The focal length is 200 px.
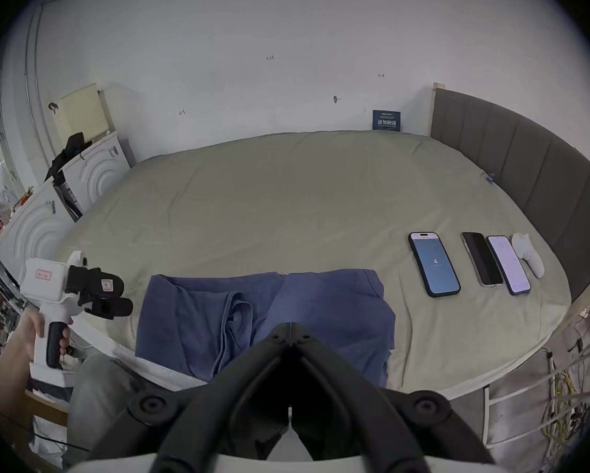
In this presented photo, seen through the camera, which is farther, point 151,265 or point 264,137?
point 264,137

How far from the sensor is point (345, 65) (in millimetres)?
791

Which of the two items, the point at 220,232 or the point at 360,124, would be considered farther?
the point at 360,124

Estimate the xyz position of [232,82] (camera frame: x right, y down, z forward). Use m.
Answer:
(-0.359, -0.896, 0.890)

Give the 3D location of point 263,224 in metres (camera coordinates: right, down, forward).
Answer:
(-0.071, -0.027, 0.439)

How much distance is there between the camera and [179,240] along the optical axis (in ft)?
1.413

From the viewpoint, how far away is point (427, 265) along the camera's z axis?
314mm

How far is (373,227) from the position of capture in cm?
40.2

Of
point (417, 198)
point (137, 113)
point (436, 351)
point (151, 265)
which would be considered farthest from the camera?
point (137, 113)

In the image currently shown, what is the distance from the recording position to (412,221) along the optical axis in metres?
0.401

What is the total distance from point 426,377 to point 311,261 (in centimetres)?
27.0

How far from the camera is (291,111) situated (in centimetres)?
100.7

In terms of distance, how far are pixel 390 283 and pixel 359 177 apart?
0.361 meters

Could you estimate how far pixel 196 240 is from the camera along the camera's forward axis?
0.424 m

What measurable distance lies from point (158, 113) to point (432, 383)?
1763 mm

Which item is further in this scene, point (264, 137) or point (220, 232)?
point (264, 137)

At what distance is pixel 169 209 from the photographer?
0.545 metres

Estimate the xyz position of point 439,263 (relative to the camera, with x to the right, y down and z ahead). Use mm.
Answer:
(275, 51, 313)

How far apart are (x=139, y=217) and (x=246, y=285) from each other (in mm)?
525

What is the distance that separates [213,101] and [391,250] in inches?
49.46

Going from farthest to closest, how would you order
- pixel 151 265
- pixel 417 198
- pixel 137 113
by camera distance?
pixel 137 113
pixel 417 198
pixel 151 265

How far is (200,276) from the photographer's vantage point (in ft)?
1.139

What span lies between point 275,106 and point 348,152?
602mm
